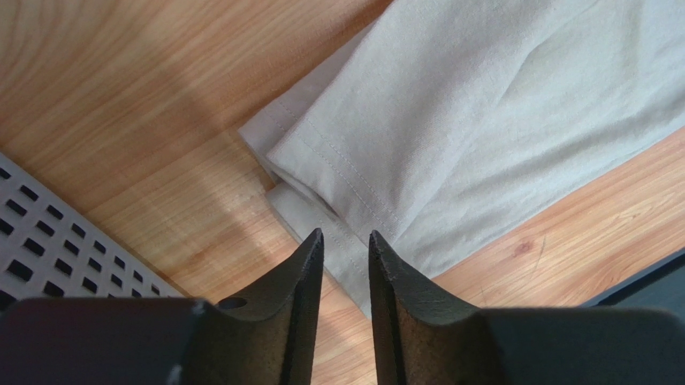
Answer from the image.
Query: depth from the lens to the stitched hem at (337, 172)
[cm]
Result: About 15.7 centimeters from the camera.
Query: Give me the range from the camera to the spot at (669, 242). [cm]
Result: Close to 30.4 centimeters.
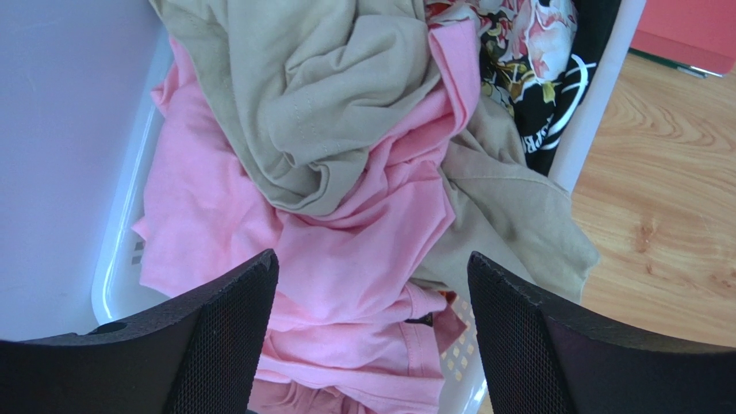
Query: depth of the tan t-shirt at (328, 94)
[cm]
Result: About 18.5 centimeters from the camera.
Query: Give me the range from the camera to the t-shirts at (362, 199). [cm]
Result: Close to 19.6 centimeters.
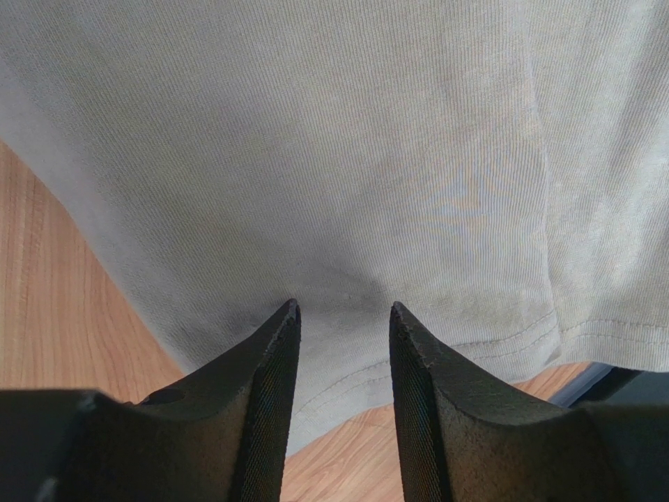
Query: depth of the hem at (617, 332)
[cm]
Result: About 18.3 centimeters from the camera.
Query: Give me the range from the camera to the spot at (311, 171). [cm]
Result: Close to 12.6 centimeters.
